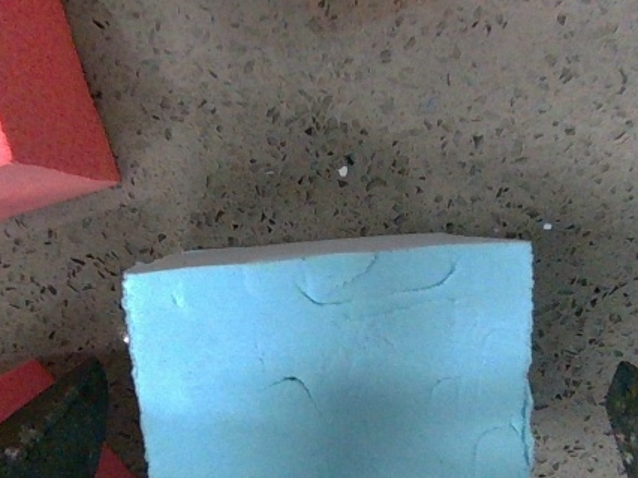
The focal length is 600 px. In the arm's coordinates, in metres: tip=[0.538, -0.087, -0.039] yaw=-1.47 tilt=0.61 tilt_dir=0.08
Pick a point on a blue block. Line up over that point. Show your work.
Blue block: at (336, 396)
Going straight down, the gripper lands at: (349, 399)
Offset right in the picture ≈ -0.004 m
Offset up in the picture ≈ 0.003 m
Picture right, in the arm's axes = (cos(yaw), sin(yaw)) = (cos(-1.47), sin(-1.47)) = (0.101, -0.995)
Picture up, in the arm's axes = (-sin(yaw), cos(yaw)) = (0.995, 0.101)
Move = offset right × picture right + offset up × picture up = -0.004 × (0.101, -0.995) + 0.003 × (0.995, 0.101) = (0.003, 0.004) m
Target = tip + move = (0.538, -0.087) + (0.003, 0.004) = (0.541, -0.083) m
Distance to move = √(0.003² + 0.004²) = 0.005 m
Lined up before the move (within 0.02 m)? 0.005 < 0.02, so yes
